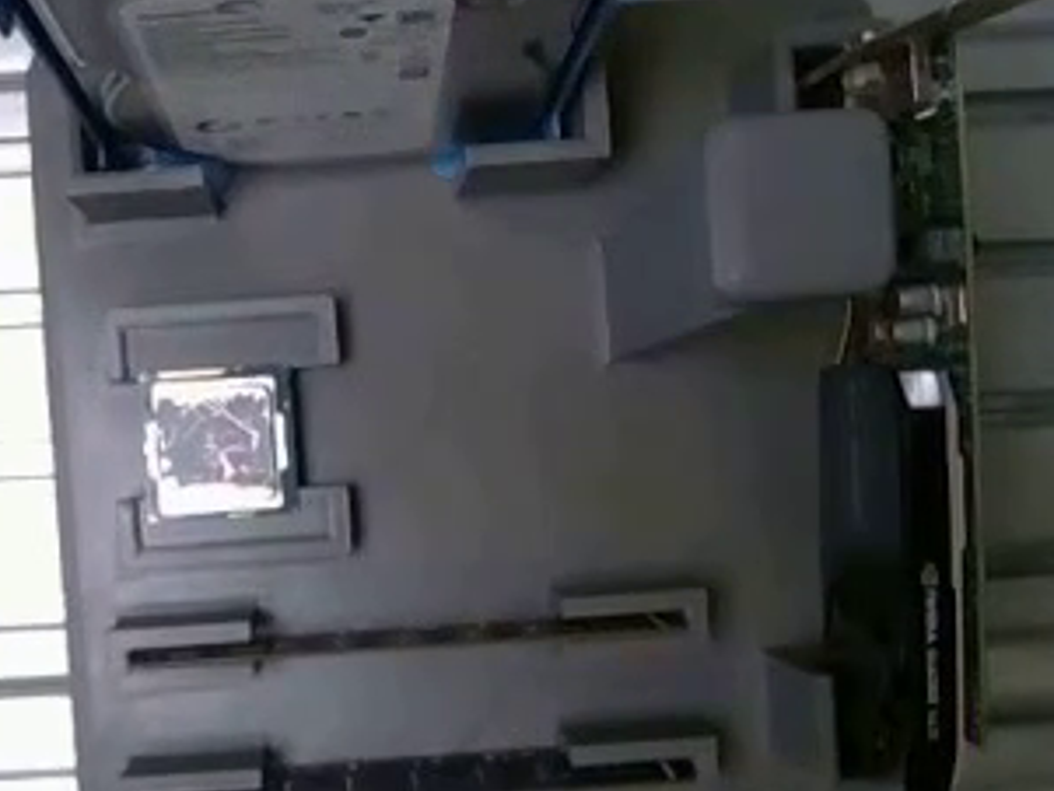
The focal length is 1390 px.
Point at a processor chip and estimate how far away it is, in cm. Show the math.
Location: (218, 460)
Edges: (145, 446), (288, 446)
Apparent size = 288 - 145 = 143 px
Real size ≈ 3.5 cm
Distance = focal length * real size / apparent size = 1390 * 3.5 / 143 = 34.0 cm
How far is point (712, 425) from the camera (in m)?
0.352
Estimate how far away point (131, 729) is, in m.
0.353
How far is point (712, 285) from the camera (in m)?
0.224
